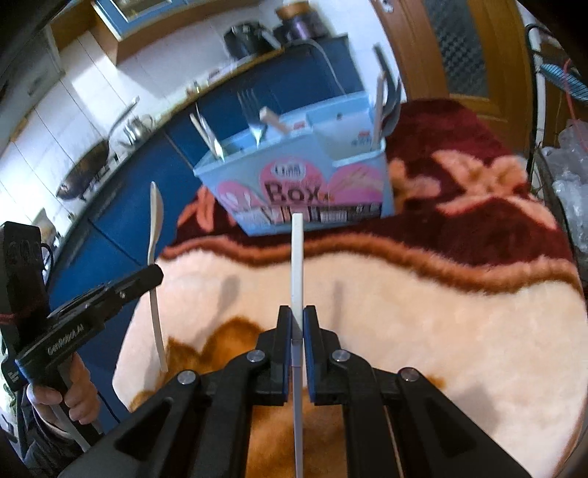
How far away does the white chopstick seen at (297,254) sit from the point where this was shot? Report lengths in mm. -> 128mm.
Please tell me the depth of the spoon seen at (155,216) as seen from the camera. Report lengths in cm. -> 15.9cm.
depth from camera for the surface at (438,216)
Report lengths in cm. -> 17.2cm.
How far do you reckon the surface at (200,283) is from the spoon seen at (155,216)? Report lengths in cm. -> 12.9cm.
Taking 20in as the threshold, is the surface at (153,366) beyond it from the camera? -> No.
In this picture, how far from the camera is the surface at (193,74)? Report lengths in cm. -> 87.9cm.
